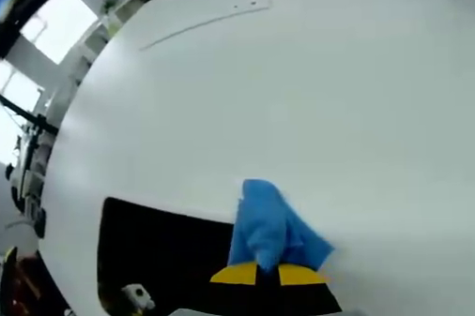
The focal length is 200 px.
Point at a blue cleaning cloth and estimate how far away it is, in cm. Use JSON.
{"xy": [270, 235], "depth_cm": 10.3}
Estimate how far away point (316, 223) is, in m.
0.13
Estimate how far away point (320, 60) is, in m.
0.17
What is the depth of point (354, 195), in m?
0.13
